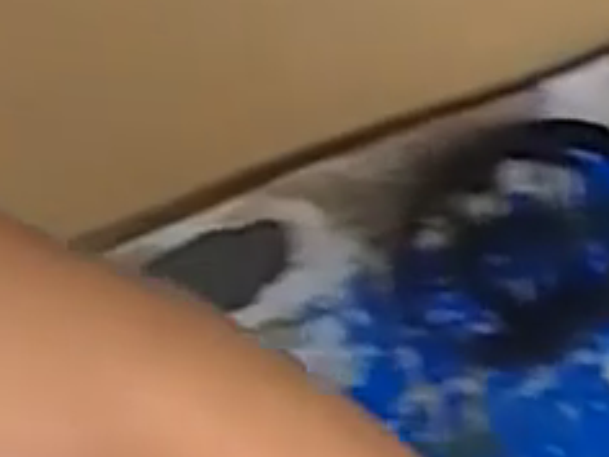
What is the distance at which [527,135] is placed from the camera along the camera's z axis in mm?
798

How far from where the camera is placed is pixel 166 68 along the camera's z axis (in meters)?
0.869

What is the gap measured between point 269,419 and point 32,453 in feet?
0.207

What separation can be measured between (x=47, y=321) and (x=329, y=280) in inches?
15.41

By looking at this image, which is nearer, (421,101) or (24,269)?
(24,269)

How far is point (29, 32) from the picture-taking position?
2.818 feet

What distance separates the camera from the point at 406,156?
81.7 cm

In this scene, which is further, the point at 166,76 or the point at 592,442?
the point at 166,76

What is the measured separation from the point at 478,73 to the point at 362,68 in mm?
59

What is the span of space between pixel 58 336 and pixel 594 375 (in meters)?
0.398

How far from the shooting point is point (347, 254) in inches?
31.42

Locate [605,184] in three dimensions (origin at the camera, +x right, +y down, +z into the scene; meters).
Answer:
(0.139, -0.021, 0.791)

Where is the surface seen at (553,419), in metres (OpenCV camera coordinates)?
(0.109, 0.084, 0.751)

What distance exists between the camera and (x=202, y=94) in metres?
0.875

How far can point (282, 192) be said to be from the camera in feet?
2.687

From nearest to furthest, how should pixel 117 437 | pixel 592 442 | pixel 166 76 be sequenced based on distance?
pixel 117 437, pixel 592 442, pixel 166 76

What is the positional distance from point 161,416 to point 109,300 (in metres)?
0.032

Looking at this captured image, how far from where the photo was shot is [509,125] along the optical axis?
2.673 ft

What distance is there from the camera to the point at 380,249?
31.40 inches

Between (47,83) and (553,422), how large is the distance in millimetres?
304

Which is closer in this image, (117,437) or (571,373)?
(117,437)

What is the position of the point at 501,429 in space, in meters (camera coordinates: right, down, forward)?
(0.086, 0.089, 0.753)

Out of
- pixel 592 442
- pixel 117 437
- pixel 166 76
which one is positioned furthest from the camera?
pixel 166 76
